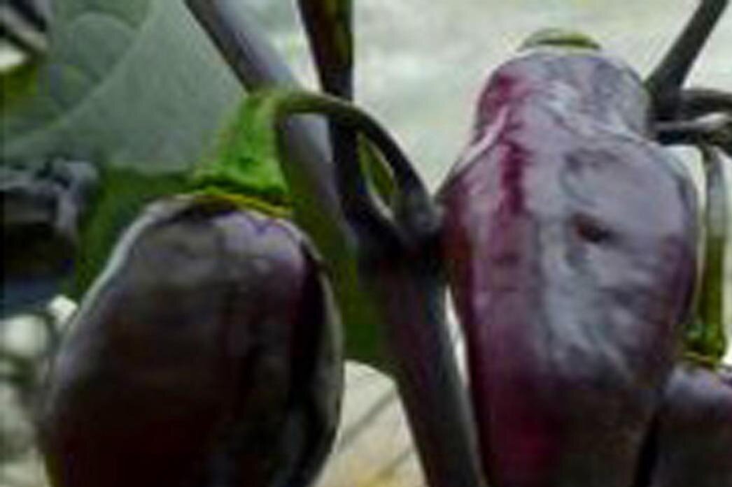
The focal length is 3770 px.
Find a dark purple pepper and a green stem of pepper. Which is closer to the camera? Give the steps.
Dark purple pepper: pixel (187, 445), depth ≈ 42.1 cm
Green stem of pepper: pixel (712, 270), depth ≈ 46.9 cm
Comparison: 42.1 < 46.9
Closer: dark purple pepper
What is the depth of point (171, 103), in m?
0.493
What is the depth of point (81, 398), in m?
0.424
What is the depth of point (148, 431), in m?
0.423
